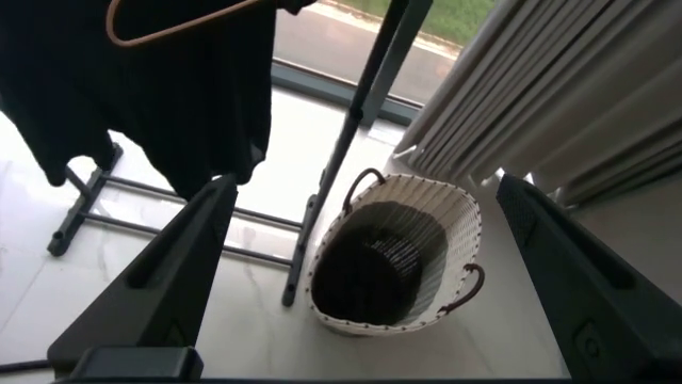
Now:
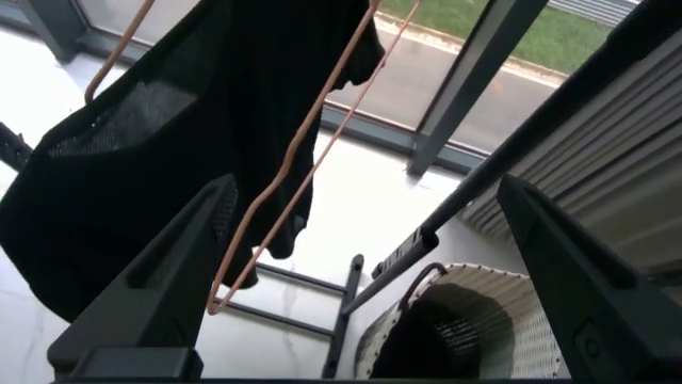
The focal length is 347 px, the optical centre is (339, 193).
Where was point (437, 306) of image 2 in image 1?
[380, 228]
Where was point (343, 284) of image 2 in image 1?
[300, 220]
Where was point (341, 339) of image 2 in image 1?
[299, 267]
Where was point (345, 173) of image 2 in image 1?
[300, 125]
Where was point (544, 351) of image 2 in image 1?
[467, 244]
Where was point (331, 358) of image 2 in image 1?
[290, 283]
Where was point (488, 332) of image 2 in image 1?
[427, 247]
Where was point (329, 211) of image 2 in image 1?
[285, 159]
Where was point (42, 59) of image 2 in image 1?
out of view
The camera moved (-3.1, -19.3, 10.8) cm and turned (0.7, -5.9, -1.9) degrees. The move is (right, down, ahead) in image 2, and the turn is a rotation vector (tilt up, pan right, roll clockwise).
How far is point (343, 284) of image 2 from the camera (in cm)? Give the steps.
In image 1: (300, 220)
Lens distortion: small
Corrected for the turn = (300, 220) rotated by (-0.7, 5.9, 1.9) degrees = (335, 223)
Disparity in y = 223 - 284 = -61 px
Pixels from centre = 223 - 193 = 30 px
Depth = (focal length * move down - pixels from centre * move ahead) / disparity = (347 * (-19.3) - 30 * 10.8) / (-61) = (-6697.1 - 324) / (-61) = -7021.1 / (-61) = 115.1 cm
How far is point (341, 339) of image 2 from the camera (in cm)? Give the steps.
In image 1: (299, 267)
Lens distortion: small
Corrected for the turn = (299, 267) rotated by (-0.7, 5.9, 1.9) degrees = (332, 270)
Disparity in y = 270 - 339 = -69 px
Pixels from centre = 270 - 193 = 77 px
Depth = (focal length * move down - pixels from centre * move ahead) / disparity = (347 * (-19.3) - 77 * 10.8) / (-69) = (-6697.1 - 831.6) / (-69) = -7528.7 / (-69) = 109.1 cm
